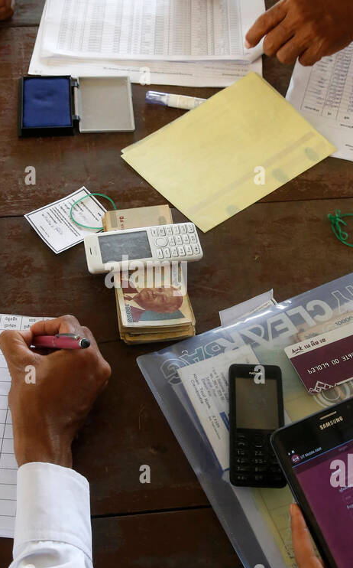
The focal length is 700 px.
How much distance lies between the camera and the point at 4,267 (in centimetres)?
104

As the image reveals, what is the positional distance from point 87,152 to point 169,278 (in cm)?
30

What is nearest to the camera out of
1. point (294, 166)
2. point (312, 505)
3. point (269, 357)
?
point (312, 505)

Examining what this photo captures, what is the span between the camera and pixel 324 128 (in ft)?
3.98

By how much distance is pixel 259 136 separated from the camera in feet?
3.91

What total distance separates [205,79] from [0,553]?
860 mm

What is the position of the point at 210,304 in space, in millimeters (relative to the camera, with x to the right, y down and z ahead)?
(48, 30, 1018)

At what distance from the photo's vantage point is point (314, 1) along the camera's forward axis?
1221mm

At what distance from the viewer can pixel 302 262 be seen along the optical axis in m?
1.07

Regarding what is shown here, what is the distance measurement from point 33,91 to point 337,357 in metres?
0.69

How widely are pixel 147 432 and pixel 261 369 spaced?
17 centimetres

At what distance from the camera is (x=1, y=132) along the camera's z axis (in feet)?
3.91

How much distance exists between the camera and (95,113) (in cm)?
122

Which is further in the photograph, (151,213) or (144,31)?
(144,31)

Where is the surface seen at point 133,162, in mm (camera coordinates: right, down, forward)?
(-71, -198, 1161)

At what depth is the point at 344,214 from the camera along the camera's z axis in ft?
3.66

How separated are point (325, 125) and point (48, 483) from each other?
2.49ft

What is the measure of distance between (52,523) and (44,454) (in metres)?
0.09

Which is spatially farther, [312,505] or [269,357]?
[269,357]

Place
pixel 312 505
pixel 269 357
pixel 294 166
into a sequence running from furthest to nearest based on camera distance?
1. pixel 294 166
2. pixel 269 357
3. pixel 312 505

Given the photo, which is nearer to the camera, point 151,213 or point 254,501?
point 254,501

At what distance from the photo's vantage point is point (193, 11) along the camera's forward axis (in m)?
1.36

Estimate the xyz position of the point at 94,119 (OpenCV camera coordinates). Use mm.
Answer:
(-141, -279, 1210)
